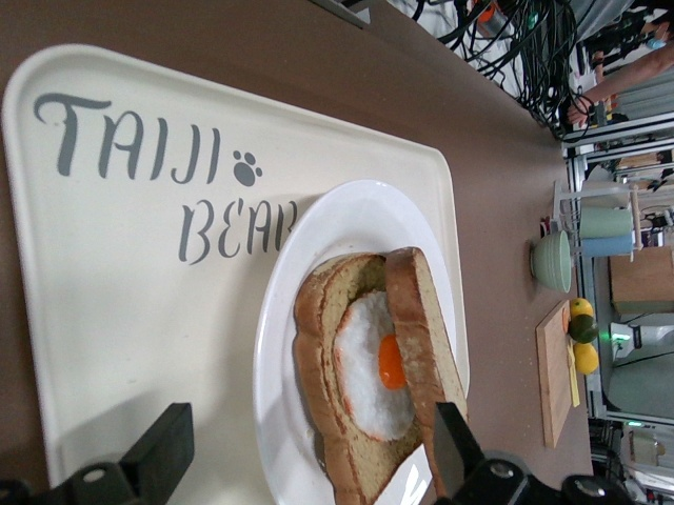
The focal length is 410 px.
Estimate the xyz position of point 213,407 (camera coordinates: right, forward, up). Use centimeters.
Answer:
(-6.1, 19.5, -7.2)

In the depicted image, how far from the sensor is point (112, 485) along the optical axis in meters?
0.100

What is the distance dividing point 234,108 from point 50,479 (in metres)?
0.180

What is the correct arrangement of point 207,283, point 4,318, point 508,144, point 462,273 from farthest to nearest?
1. point 508,144
2. point 462,273
3. point 207,283
4. point 4,318

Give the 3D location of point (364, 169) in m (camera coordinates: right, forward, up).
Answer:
(0.019, 0.319, 0.068)

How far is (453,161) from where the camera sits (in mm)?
481

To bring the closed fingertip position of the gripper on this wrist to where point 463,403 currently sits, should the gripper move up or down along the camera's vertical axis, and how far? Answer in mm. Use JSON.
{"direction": "down", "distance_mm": 29}

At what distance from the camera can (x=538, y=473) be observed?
2.334 ft

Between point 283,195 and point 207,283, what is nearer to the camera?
point 207,283

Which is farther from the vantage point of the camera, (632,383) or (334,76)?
(632,383)

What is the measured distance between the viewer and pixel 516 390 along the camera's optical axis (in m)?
0.631

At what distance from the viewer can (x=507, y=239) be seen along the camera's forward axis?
2.129ft

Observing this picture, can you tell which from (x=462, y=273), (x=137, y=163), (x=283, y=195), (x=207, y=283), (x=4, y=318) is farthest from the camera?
(x=462, y=273)

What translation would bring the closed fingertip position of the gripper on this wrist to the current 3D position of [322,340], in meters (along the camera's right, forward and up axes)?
(0.001, 0.052, 0.018)

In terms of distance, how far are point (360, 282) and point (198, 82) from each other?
5.43 inches

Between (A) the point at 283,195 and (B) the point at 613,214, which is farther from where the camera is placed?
(B) the point at 613,214

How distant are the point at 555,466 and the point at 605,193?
2.079ft

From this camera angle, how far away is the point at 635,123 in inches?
44.04

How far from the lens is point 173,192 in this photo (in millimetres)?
186

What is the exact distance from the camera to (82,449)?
0.490 feet

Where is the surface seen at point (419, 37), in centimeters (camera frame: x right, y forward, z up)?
(8.4, 42.9, 23.3)

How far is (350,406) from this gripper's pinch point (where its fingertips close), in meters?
0.066

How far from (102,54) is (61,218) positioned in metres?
0.067

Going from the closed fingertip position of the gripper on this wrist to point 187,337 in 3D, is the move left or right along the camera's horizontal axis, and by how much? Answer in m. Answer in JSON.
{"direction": "left", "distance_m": 0.060}

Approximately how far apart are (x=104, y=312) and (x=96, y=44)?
10.9 cm

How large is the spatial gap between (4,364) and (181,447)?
0.211 ft

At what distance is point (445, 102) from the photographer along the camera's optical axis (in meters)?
0.476
